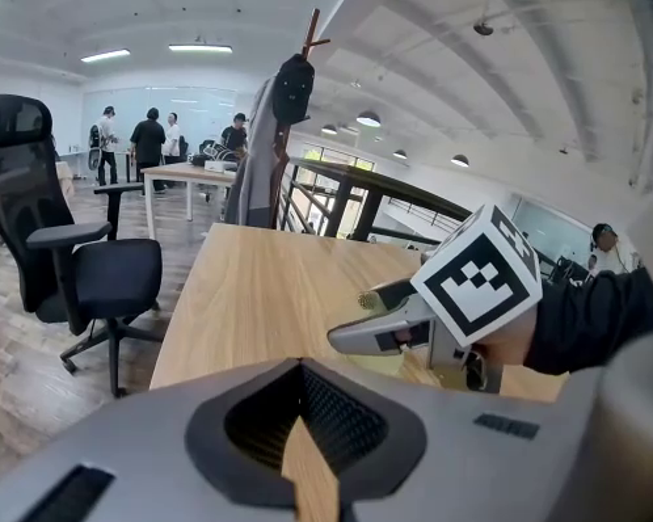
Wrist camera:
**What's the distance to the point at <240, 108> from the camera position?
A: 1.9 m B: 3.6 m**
B

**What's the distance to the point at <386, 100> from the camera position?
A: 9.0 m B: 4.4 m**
B

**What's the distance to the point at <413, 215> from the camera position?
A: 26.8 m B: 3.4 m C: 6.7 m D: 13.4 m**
C

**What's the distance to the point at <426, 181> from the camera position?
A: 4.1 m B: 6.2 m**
B

